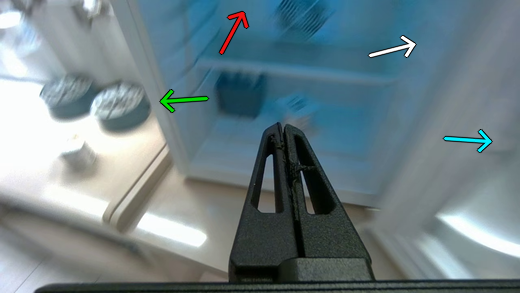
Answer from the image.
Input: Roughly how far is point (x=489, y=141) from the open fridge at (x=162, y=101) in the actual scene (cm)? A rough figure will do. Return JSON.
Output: {"result_cm": 39}
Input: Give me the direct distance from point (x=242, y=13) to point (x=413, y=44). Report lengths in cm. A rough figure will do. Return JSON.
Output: {"result_cm": 31}
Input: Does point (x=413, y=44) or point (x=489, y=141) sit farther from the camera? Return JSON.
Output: {"result": "point (x=413, y=44)"}
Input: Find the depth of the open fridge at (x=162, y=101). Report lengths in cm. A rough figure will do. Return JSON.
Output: {"result_cm": 38}
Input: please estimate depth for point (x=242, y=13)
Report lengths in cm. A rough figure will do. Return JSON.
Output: {"result_cm": 51}
